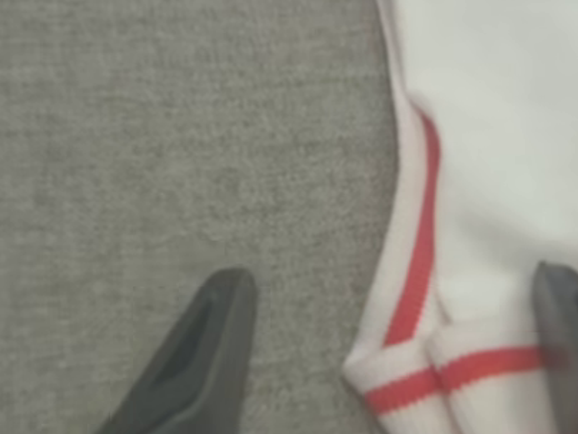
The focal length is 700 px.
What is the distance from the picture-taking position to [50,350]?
0.313 feet

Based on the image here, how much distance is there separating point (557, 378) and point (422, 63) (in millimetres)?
54

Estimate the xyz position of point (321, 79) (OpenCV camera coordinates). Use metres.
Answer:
(0.006, -0.023, 0.118)

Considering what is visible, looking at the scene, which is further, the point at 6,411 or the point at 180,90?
the point at 180,90

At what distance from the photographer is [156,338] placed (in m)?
0.097

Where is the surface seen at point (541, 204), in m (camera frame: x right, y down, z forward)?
(0.037, -0.002, 0.099)

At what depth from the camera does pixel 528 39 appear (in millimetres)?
113

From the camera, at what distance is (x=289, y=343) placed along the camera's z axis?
0.318ft

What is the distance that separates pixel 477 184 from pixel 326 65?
0.035 meters

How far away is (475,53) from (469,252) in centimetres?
3.6

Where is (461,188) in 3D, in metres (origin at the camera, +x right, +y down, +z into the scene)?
(0.025, -0.004, 0.101)

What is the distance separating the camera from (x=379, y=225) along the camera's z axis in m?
0.105

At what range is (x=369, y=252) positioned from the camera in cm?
10.3

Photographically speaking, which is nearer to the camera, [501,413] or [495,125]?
[501,413]

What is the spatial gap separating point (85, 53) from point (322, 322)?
0.058 m

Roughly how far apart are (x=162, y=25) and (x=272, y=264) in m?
0.047

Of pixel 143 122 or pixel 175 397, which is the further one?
pixel 143 122

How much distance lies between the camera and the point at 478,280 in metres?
0.096

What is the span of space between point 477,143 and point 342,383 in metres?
0.041

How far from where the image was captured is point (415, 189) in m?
0.101

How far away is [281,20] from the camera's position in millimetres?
124
